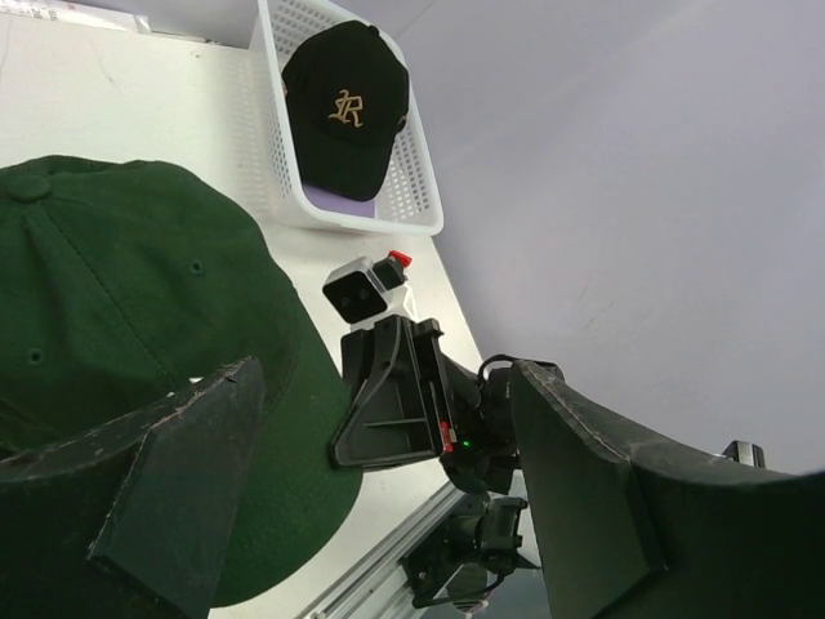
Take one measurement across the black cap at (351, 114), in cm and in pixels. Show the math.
Actual span ≈ 22.9 cm
Opposite edges: (336, 26), (366, 198)
Span in the image = √((366 - 336)² + (198 - 26)²) = 175 px
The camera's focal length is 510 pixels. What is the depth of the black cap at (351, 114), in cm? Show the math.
Depth = focal length × actual span / span in the image = 510 × 22.9 / 175 = 66.7 cm
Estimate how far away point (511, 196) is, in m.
0.849
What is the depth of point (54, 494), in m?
0.062
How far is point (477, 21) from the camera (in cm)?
81.4
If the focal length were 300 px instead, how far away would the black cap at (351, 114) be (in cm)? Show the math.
Depth = focal length × actual span / span in the image = 300 × 22.9 / 175 = 39.3 cm
